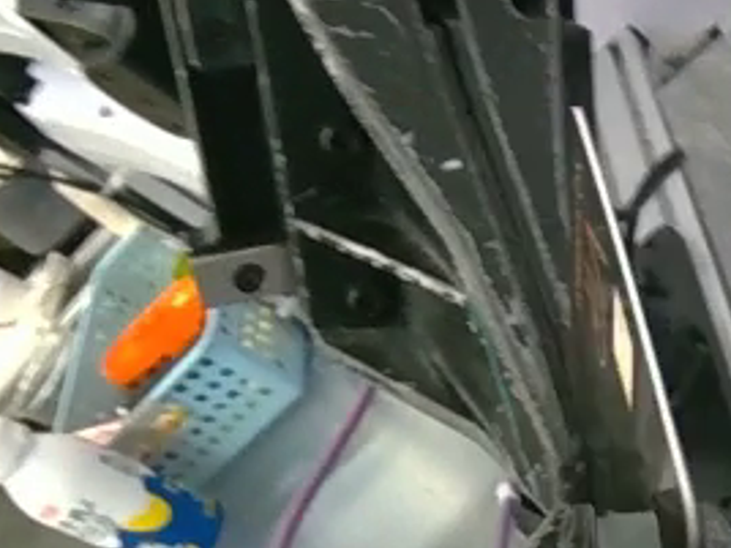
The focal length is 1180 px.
i need the depth for point <339, 546>
Answer in inches.
=> Approximately 28.1 inches
What's nearer the camera in this picture, point <85, 407> or point <655, 58>?
=> Point <655, 58>
Is the separation between point <323, 274> and the camera under 20 inches? (Y/N)
=> Y
Give me the depth of point <601, 497>. Answer in inches.
=> Approximately 6.3 inches
How far away from the viewer does point <39, 254> sit, in inches?
=> Approximately 55.4 inches
Distance of point <465, 453> from the lens, in inches?
=> Approximately 25.8 inches
Compute the norm of the vector from point <323, 274> to point <601, 497>. Answer in inches.
=> Approximately 3.0 inches
How much distance lies between point <85, 407> and point <465, 453>, point to point, in inches?
=> Approximately 16.8 inches
